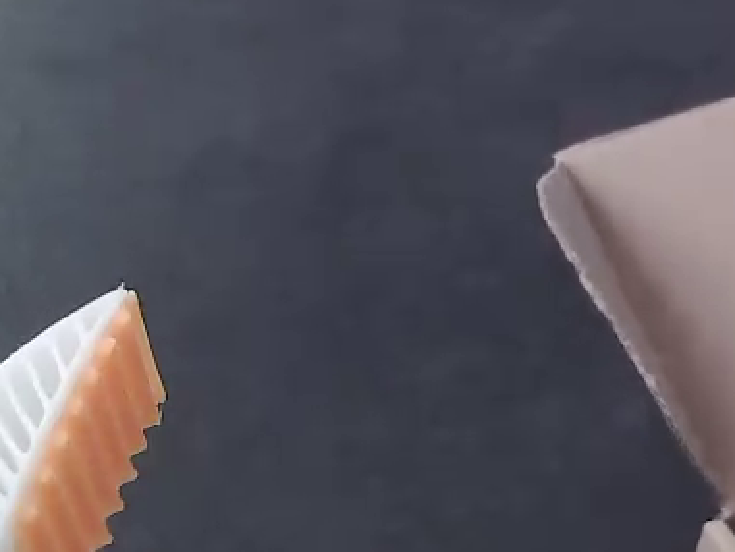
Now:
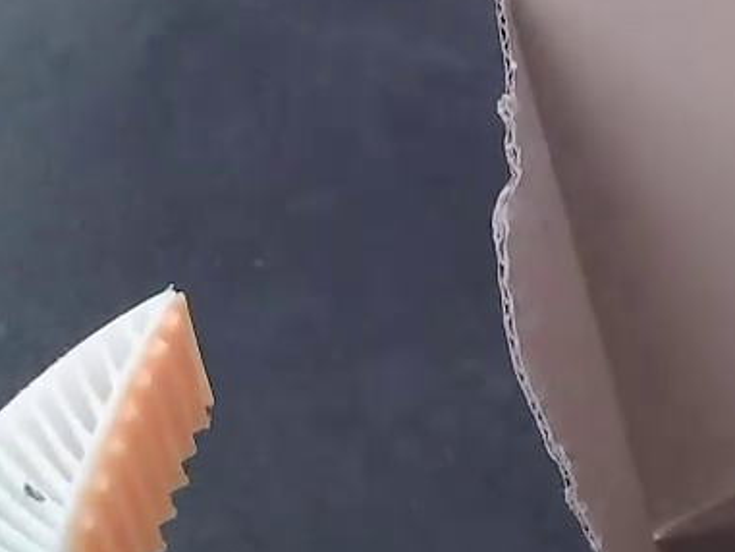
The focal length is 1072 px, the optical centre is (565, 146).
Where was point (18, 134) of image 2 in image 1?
[208, 220]
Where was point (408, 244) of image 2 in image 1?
[555, 318]
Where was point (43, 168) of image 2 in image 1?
[234, 250]
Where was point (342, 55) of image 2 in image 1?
[493, 164]
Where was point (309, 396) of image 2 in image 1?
[477, 434]
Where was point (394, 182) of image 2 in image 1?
[542, 269]
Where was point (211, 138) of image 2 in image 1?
[385, 230]
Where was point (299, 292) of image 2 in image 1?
[467, 354]
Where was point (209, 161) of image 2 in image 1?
[384, 249]
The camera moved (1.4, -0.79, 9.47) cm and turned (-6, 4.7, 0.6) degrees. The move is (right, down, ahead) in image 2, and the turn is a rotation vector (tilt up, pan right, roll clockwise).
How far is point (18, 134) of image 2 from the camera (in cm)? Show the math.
Match in image 1: (208, 220)
Lens distortion: too large to triangulate
Depth ≈ 40.7 cm
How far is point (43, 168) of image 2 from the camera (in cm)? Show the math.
Match in image 1: (234, 250)
Lens distortion: too large to triangulate
Depth ≈ 39.4 cm
